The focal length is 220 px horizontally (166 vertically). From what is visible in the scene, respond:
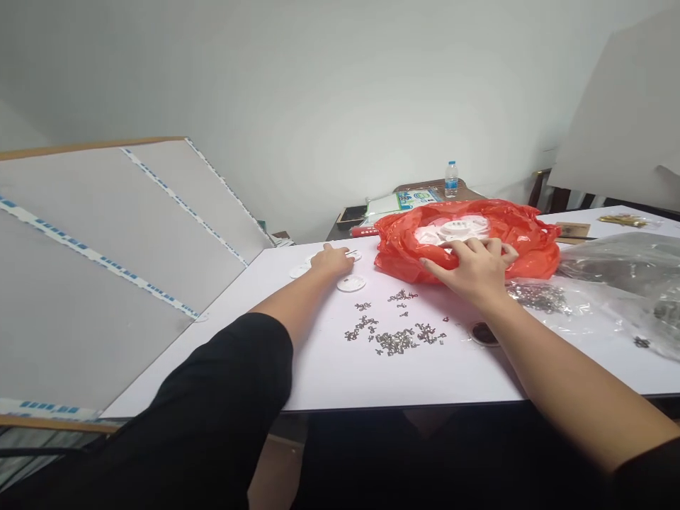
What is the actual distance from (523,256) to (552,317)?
139 mm

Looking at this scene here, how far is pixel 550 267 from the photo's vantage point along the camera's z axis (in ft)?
1.185

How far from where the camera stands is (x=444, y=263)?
1.068 ft

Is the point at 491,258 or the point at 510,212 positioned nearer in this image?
the point at 491,258

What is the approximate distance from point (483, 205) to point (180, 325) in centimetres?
85.2

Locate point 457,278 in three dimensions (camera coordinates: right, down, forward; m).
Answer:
(0.171, 0.046, 0.301)

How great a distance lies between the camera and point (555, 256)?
36.3 cm

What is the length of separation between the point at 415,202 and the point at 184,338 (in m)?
1.075

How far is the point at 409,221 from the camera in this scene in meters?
0.470

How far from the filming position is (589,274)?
0.341m

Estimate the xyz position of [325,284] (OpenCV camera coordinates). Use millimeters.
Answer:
(-26, 78, 454)

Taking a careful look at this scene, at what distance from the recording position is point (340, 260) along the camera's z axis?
0.508m

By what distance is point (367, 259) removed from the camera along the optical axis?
2.041ft

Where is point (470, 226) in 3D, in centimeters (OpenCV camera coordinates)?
(31.6, -9.2, 49.6)

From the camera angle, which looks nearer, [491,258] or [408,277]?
[491,258]

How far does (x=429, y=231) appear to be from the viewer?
0.556m

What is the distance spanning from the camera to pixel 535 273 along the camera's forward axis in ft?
1.178

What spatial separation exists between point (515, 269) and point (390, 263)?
25.3cm

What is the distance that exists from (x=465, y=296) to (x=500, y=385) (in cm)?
15.4

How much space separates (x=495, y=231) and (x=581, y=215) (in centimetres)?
45.4
